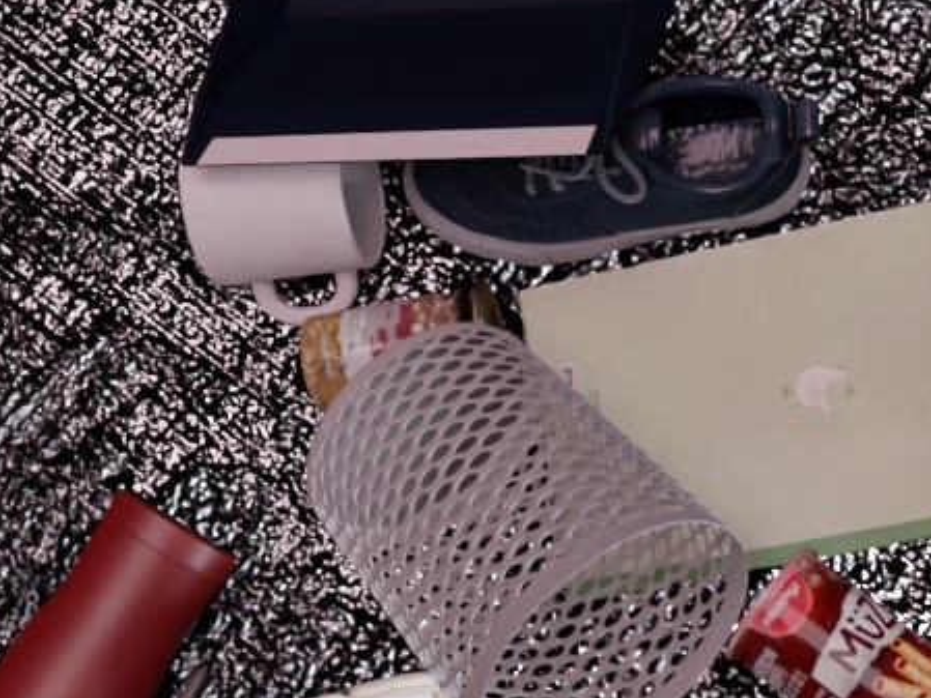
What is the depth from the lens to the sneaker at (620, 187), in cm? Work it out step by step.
Edges: (412, 208), (820, 130)
Physical size parallel to the image plane ≈ 22.5 cm
Size in pixels = sqrt((820 - 412)^2 + (208 - 130)^2) = 415 px
Focal length ≈ 1900 px
Depth = focal length * physical size / size in pixels = 1900 * 22.5 / 415 = 103.0 cm
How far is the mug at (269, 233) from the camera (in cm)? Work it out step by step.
Edges: (185, 231), (385, 231)
Physical size parallel to the image plane ≈ 11.3 cm
Size in pixels = 385 - 185 = 200 px
Depth = focal length * physical size / size in pixels = 1900 * 11.3 / 200 = 107.3 cm
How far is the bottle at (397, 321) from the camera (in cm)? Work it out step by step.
Edges: (302, 378), (502, 297)
Physical size parallel to the image plane ≈ 11.9 cm
Size in pixels = sqrt((502 - 302)^2 + (378 - 297)^2) = 216 px
Depth = focal length * physical size / size in pixels = 1900 * 11.9 / 216 = 104.7 cm
